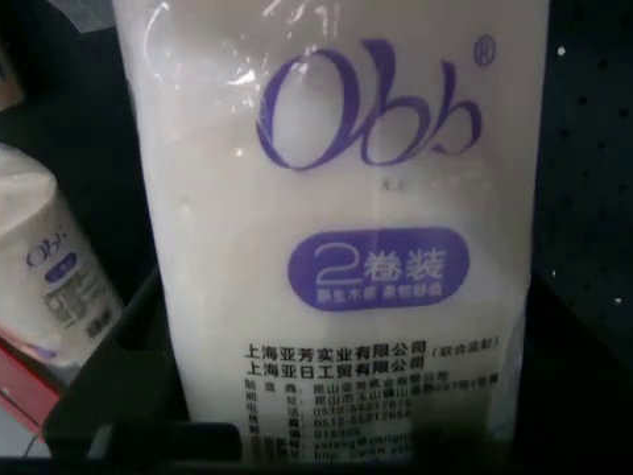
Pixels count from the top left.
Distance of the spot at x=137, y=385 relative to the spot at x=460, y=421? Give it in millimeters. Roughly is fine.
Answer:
~59 mm
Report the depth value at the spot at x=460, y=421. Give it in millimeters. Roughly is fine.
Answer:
Estimated at 80 mm.
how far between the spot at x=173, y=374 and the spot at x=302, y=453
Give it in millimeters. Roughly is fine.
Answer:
It's about 28 mm.
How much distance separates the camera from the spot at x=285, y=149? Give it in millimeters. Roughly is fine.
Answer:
It's 64 mm away.
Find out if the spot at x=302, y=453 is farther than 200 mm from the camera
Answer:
Nope.
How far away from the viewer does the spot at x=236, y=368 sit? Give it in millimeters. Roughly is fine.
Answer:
It's about 75 mm away.
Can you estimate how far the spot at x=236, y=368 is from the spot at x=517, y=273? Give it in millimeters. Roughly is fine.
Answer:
51 mm
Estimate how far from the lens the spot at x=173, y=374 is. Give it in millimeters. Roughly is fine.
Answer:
Around 80 mm.
